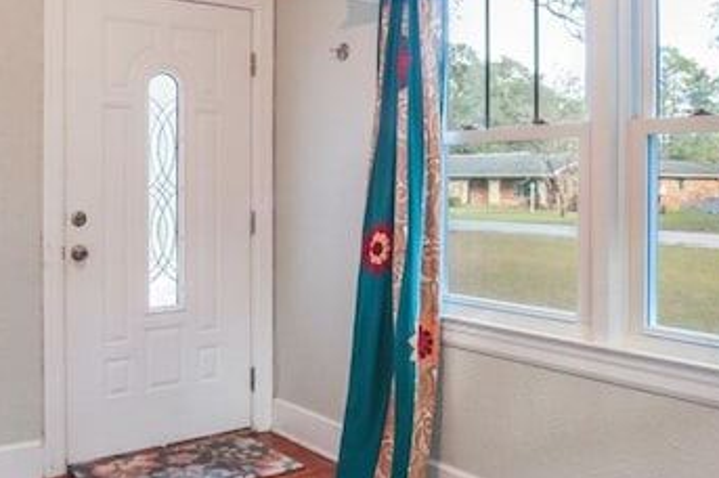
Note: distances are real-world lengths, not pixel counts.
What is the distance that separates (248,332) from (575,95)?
78.3 inches

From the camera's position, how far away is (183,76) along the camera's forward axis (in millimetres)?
3473

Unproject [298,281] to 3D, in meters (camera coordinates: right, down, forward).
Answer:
(-0.29, 0.20, 3.70)

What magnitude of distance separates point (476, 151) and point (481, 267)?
43cm

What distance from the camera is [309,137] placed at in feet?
11.7

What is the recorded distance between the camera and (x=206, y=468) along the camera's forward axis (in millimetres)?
3345

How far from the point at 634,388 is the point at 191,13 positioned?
2.43 metres

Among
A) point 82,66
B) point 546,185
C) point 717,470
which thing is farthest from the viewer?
point 82,66

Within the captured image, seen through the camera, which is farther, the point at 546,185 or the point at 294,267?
the point at 294,267

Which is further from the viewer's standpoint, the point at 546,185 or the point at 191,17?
the point at 191,17

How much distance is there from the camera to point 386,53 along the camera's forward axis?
2951mm

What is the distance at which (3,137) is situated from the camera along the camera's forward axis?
3009mm

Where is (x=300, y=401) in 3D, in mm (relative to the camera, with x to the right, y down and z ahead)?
(-284, 766, 3719)

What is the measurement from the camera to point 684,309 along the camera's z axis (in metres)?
2.38

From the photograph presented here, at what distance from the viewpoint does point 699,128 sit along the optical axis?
2.28m

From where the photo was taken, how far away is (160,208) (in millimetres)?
3485

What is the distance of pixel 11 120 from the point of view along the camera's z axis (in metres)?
3.02

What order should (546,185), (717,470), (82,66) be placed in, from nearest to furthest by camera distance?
(717,470)
(546,185)
(82,66)

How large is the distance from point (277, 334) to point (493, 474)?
1.39 metres

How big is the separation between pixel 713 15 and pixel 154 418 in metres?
2.76

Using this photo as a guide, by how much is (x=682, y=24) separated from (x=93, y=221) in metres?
2.38

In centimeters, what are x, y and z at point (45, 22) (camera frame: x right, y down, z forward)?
(-130, -90, 307)

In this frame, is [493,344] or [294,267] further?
[294,267]
